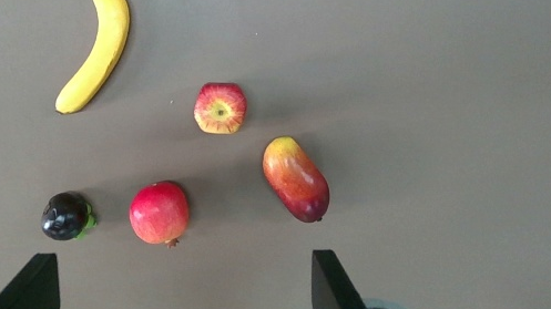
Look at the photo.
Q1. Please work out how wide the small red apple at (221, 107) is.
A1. 2.5 inches

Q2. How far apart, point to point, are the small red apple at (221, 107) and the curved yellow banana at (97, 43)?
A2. 6.9 inches

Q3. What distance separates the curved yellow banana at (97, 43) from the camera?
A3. 21.1 inches

